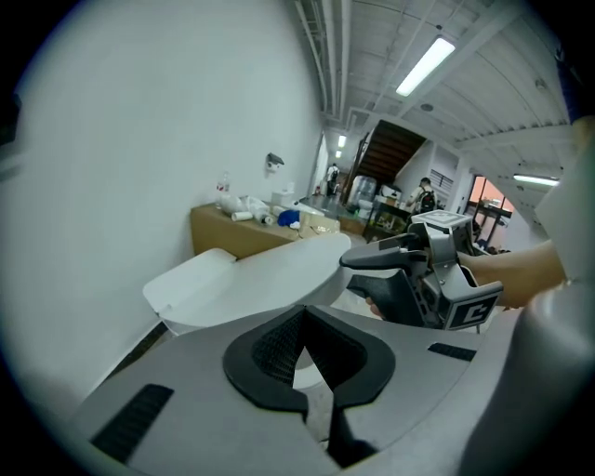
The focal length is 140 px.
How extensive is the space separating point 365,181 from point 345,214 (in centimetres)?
114.4

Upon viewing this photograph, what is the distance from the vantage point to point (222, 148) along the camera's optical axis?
2.298 feet

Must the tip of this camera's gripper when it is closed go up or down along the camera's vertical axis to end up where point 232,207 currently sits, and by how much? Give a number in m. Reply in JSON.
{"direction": "up", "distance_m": 0.198}

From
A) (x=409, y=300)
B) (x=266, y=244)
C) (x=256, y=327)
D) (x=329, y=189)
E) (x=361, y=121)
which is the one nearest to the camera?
(x=256, y=327)

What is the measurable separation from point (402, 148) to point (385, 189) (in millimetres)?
1199

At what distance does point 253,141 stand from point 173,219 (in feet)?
2.68

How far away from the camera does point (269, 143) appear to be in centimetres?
117.9

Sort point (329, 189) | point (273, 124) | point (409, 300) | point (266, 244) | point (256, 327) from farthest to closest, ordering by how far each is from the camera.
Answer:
point (329, 189)
point (273, 124)
point (266, 244)
point (409, 300)
point (256, 327)

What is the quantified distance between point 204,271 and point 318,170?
4.54m

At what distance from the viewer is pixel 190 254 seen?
2.289ft

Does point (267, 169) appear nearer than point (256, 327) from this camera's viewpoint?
No

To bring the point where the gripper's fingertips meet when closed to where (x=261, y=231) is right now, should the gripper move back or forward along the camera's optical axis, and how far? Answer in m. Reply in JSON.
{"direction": "forward", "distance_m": 0.470}

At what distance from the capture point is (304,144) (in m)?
2.25

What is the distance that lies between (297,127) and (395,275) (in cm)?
219.1

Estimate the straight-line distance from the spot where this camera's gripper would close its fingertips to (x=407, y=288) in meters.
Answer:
0.12

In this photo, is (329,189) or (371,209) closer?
(371,209)

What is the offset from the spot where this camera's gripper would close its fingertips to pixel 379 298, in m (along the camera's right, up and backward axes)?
(0.090, -0.024, -0.045)

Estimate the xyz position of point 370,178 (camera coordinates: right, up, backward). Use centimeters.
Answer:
(188.5, 158.0, -345.6)

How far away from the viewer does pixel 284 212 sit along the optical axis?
758 mm

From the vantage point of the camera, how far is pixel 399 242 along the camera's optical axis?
150 millimetres

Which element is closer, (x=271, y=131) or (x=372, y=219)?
(x=271, y=131)

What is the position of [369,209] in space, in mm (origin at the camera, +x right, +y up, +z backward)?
(1711, 683, -3295)

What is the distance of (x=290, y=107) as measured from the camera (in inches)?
49.85

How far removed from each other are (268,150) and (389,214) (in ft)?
8.84

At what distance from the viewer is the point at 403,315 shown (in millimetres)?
127

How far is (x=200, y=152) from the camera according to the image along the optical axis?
0.57 m

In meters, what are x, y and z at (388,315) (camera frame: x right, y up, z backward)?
(0.104, -0.094, -0.140)
